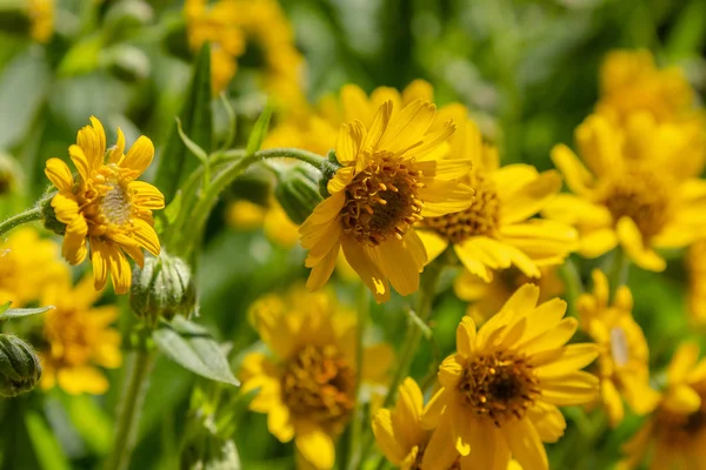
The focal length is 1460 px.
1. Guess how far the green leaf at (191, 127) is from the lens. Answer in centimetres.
37.5 centimetres
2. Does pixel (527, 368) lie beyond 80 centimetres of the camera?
nope
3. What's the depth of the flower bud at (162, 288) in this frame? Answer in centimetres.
32.5 centimetres
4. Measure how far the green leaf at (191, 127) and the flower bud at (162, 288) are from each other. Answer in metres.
0.064 metres
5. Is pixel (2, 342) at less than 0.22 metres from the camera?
nope
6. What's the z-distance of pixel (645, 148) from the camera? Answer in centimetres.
47.3 centimetres
